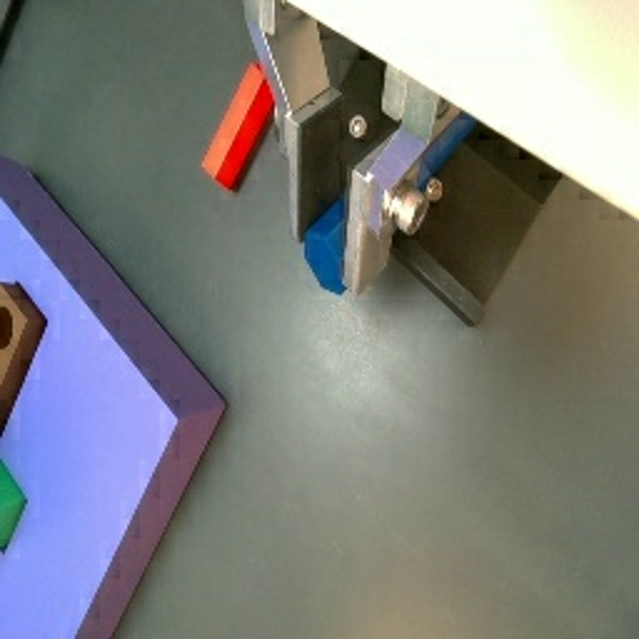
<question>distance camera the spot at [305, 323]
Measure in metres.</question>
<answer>0.240 metres</answer>
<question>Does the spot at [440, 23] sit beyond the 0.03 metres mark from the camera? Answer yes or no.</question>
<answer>yes</answer>
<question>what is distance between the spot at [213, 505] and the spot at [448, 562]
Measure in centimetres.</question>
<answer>14.7 centimetres</answer>
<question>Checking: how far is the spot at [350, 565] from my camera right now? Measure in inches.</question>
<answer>9.0 inches</answer>
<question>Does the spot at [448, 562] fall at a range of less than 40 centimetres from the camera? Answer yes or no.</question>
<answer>yes</answer>
